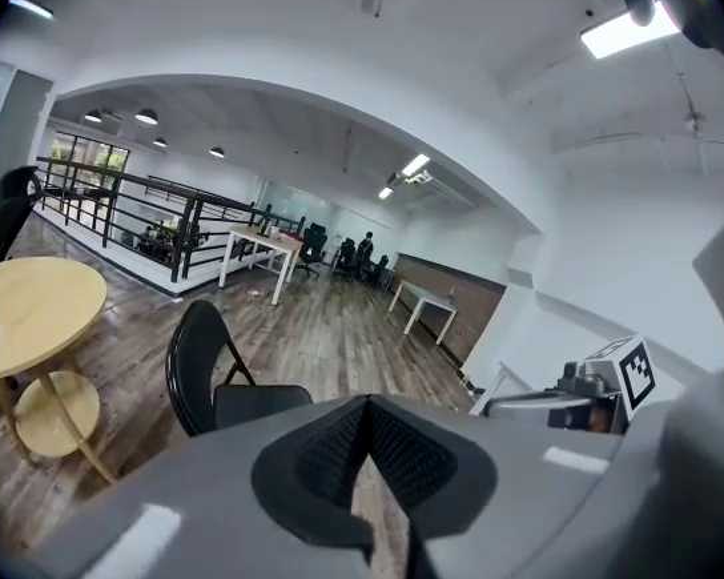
[INFO] the spot at pixel (481, 159) observed depth: 5.2 feet
[INFO] the spot at pixel (465, 266) depth from viewpoint: 11.3 feet
[INFO] the spot at pixel (281, 313) distance from lens: 7.4 feet
[INFO] the spot at pixel (264, 133) camera distance: 15.7 feet
[INFO] the spot at pixel (465, 266)–the spot at pixel (356, 228) distance: 11.8 feet
[INFO] depth of the spot at pixel (202, 395): 1.1 feet
[INFO] straight-line distance the spot at pixel (264, 133) to the spot at pixel (281, 313): 19.3 feet
[INFO] distance from camera to the spot at pixel (531, 278): 6.1 feet
